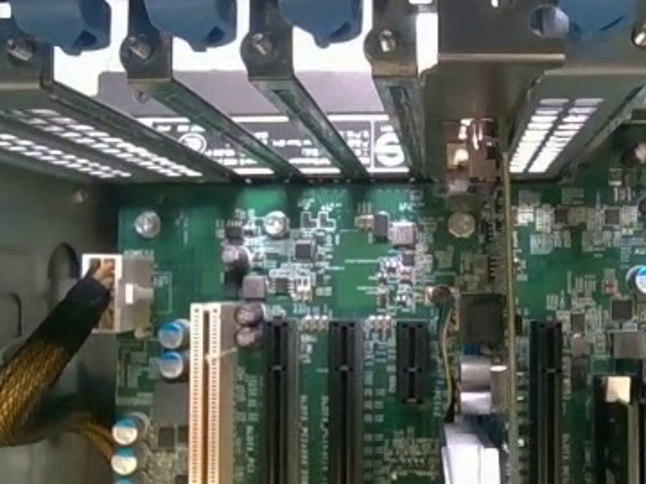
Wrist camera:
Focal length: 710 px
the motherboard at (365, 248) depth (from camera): 8.8 inches
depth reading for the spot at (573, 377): 8.2 inches
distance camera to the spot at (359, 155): 8.2 inches
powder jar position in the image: no powder jar in view
